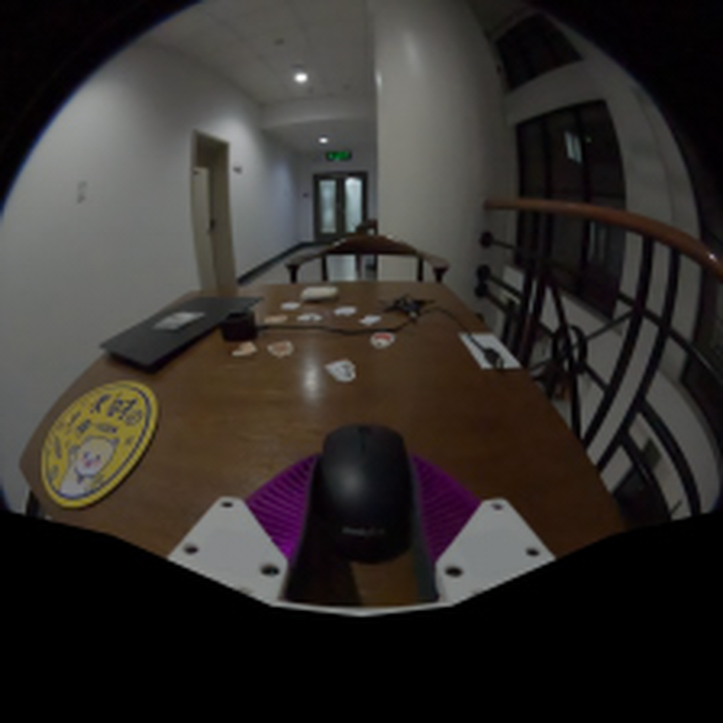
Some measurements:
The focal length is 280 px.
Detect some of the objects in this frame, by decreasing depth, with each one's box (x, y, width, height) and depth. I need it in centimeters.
1. wooden chair: [287, 236, 162, 48]; 125.8 cm
2. sticker: [152, 313, 51, 16]; 45.3 cm
3. white card: [462, 332, 58, 36]; 39.6 cm
4. sticker: [371, 332, 23, 17]; 39.6 cm
5. black power adapter: [219, 310, 39, 32]; 39.2 cm
6. black laptop: [100, 297, 161, 74]; 38.0 cm
7. sticker: [268, 342, 26, 16]; 37.1 cm
8. black cable: [423, 307, 81, 61]; 33.9 cm
9. sticker: [326, 358, 29, 23]; 32.9 cm
10. purple round mat: [245, 455, 236, 107]; 9.9 cm

